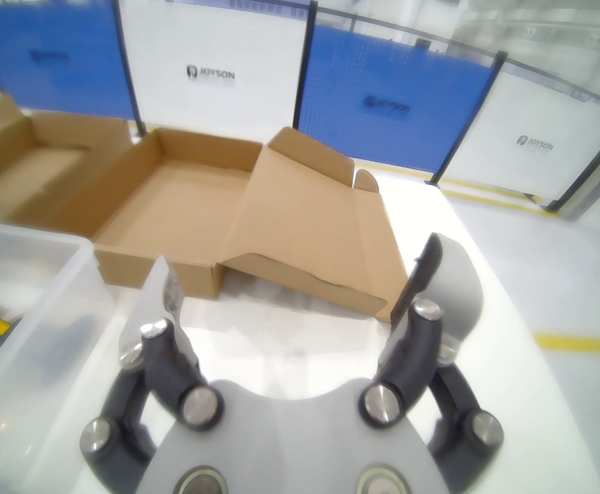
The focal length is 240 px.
camera-to-point at (x=484, y=152) distance - 2.29 m.
depth of the point at (x=292, y=48) - 1.75 m.
range to the point at (x=455, y=298) - 0.07 m.
viewer distance to the point at (x=308, y=186) - 0.43 m.
the point at (x=290, y=98) depth from viewpoint - 2.00 m.
the point at (x=327, y=337) depth - 0.28 m.
depth of the point at (x=348, y=490) - 0.05 m.
